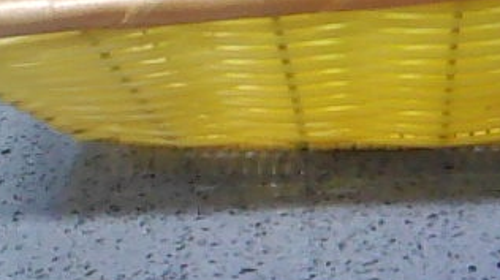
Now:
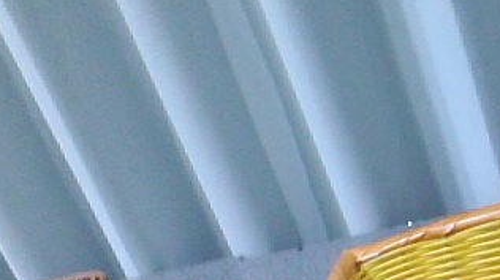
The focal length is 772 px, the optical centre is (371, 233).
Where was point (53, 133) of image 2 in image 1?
out of view
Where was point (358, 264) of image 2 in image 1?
out of view
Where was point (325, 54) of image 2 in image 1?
out of view
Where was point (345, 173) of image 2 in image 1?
out of view
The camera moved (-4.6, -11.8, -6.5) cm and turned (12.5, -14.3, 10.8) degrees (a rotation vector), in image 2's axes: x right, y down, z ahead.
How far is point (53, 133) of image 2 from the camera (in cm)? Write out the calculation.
In image 1: out of view, so can't triangulate
Depth ≈ 79.5 cm
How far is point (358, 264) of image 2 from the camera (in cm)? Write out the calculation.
In image 1: out of view, so can't triangulate
Depth ≈ 52.4 cm
